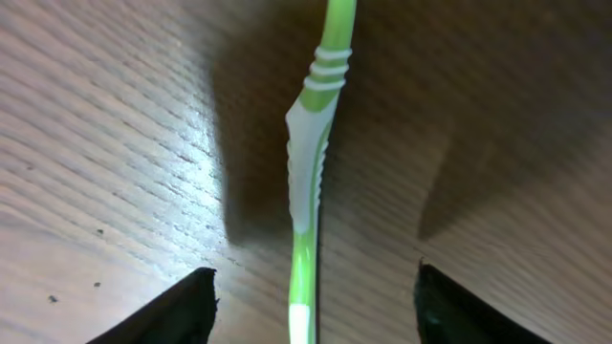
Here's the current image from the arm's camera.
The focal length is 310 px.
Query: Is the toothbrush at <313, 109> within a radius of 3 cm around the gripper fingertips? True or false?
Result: False
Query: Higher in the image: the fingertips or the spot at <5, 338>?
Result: The fingertips
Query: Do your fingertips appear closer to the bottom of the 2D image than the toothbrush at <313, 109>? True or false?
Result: True
